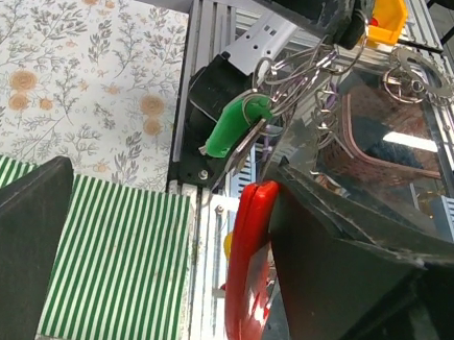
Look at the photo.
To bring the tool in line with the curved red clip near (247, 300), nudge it right.
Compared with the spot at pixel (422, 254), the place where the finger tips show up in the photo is higher.
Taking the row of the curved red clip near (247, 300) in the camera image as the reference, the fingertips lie above it.
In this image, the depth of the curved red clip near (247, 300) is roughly 125 millimeters.
